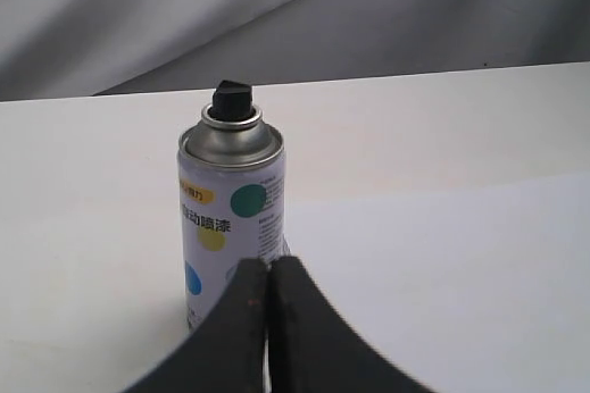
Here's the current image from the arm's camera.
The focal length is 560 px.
[request] Is the black nozzle at [232, 97] more than 40 millimetres wide, edge to edge?
[reply] No
[request] Using depth, how far is the black nozzle at [232, 97] from the spray can at [232, 162]?
[reply] ~33 millimetres
[request] Find the depth of the spray can.
[reply] ~281 millimetres
